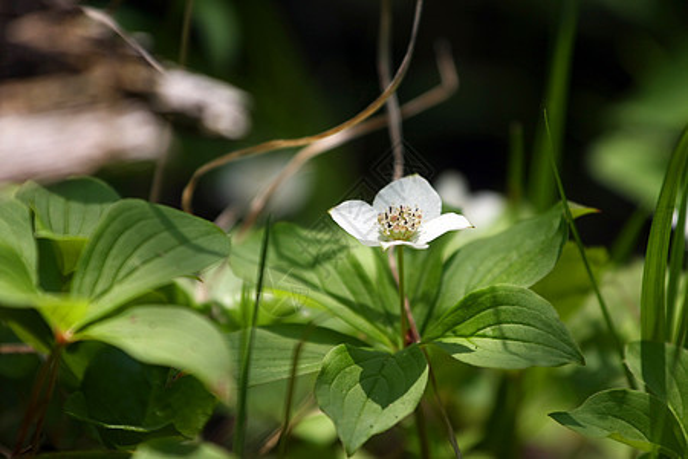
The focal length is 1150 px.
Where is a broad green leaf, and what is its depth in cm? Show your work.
Position in the image: (326, 276)
Edge pixels: (245, 240), (396, 308)
Apparent span = √((396 - 245)² + (308 - 240)²) = 166 px
Real span ≈ 3.4 cm
Depth = focal length · real span / apparent span = 1150 · 3.4 / 166 = 23.6 cm
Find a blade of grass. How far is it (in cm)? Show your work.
Position in the image: (586, 263)
Edge pixels: (543, 117), (632, 386)
Apparent span = √((632 - 543)² + (386 - 117)²) = 283 px
Real span ≈ 5.6 cm
Depth = focal length · real span / apparent span = 1150 · 5.6 / 283 = 22.8 cm
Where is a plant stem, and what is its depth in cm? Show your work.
Position in the image: (401, 296)
Edge pixels: (399, 245), (404, 346)
Apparent span = √((404 - 399)² + (346 - 245)²) = 101 px
Real span ≈ 1.9 cm
Depth = focal length · real span / apparent span = 1150 · 1.9 / 101 = 21.6 cm
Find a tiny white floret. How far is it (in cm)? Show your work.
Position in the image: (399, 216)
Edge pixels: (332, 218), (465, 218)
Apparent span = 465 - 332 = 133 px
Real span ≈ 2.6 cm
Depth = focal length · real span / apparent span = 1150 · 2.6 / 133 = 22.5 cm
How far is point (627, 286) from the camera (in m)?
0.30
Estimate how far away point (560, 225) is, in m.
0.23
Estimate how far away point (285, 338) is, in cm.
21.9
